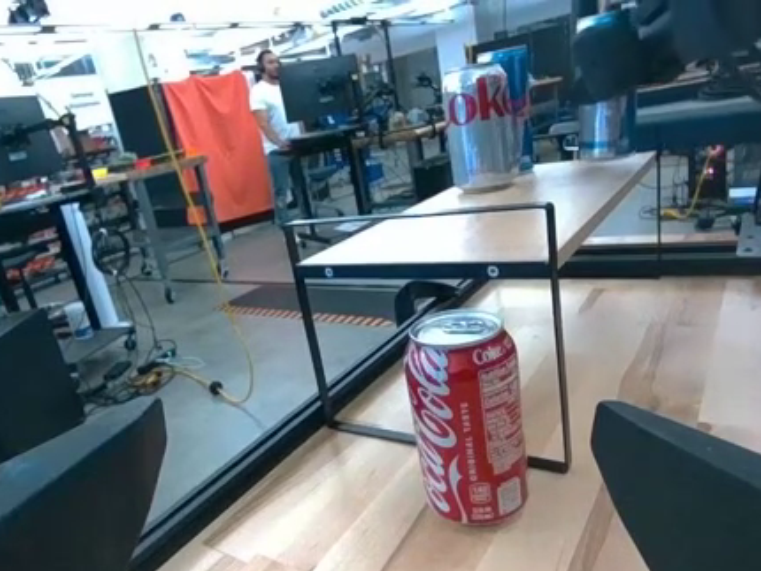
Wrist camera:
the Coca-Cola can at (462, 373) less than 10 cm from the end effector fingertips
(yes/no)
No.
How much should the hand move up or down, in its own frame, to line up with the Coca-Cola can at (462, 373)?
7.5 cm down.
